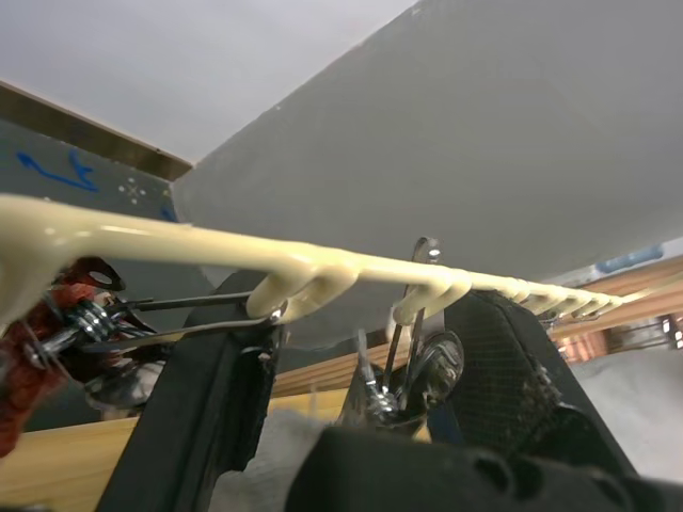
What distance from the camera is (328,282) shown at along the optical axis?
0.07 m

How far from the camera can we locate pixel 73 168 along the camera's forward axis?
2.760ft

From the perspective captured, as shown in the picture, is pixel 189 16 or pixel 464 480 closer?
pixel 464 480

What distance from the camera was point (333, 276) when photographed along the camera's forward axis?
2.60 inches

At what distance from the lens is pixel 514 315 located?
0.07 meters

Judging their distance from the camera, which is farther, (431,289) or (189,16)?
(189,16)

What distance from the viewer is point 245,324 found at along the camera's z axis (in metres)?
0.07

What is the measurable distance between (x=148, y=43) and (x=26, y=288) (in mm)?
774

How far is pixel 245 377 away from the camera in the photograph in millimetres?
67

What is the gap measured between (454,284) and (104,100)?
2.780 ft

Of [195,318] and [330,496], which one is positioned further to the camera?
[195,318]

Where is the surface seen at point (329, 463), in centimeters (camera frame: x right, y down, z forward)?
(-0.1, 2.1, 4.2)

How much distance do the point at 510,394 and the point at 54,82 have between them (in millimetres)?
850

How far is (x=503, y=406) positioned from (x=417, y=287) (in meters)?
0.02

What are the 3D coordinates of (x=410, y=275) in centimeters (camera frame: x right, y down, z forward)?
(1.2, 0.3, 7.3)

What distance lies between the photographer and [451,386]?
7.5 cm

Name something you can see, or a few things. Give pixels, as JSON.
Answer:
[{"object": "metal clip", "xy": [411, 373]}]

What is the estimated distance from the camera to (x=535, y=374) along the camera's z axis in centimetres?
6.2
